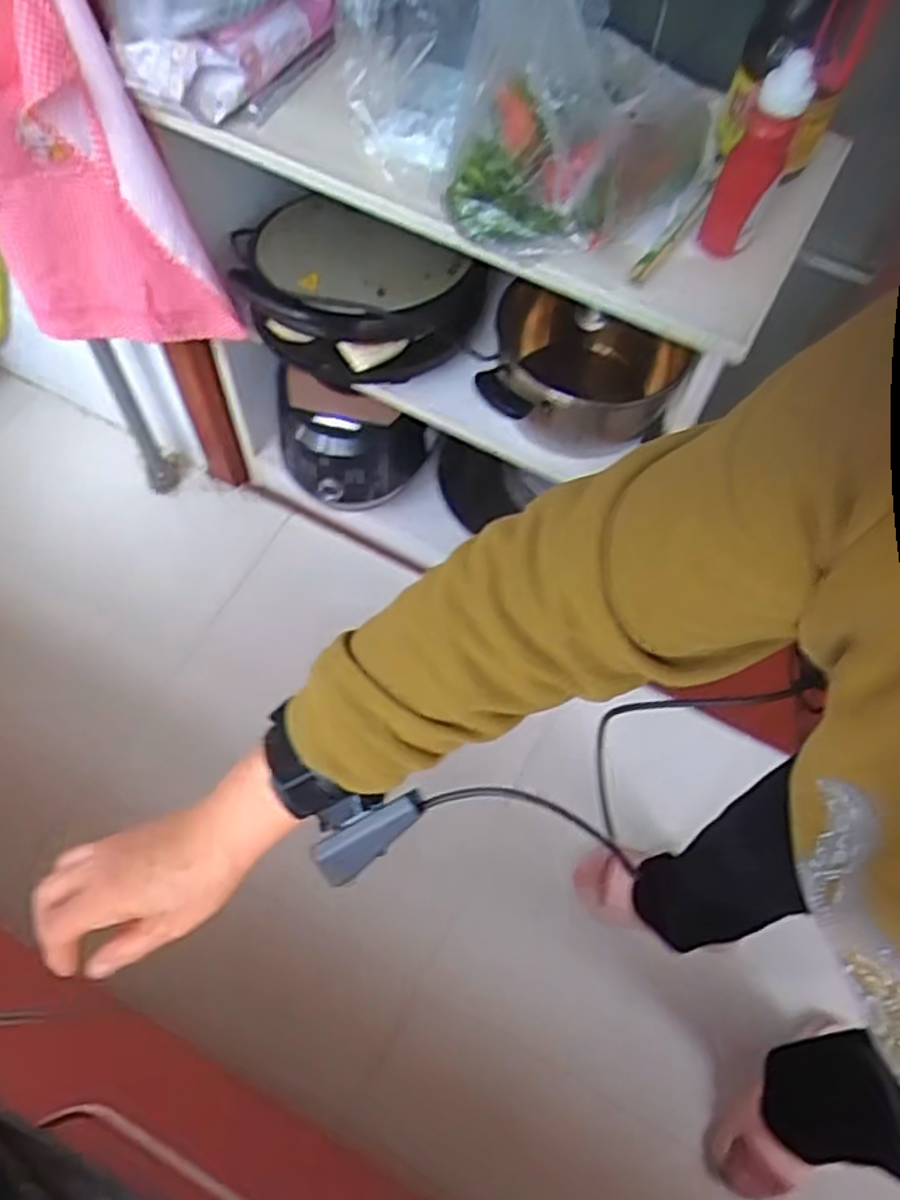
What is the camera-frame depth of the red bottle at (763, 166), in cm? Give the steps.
Edge pixels: (809, 49), (710, 257)
Real span across the view ≈ 20.4 cm
Span in pixels = √((809 − 710)² + (257 − 49)²) = 230 px
Focal length ≈ 810 px
Depth = focal length × real span / span in pixels = 810 × 20.4 / 230 = 71.8 cm
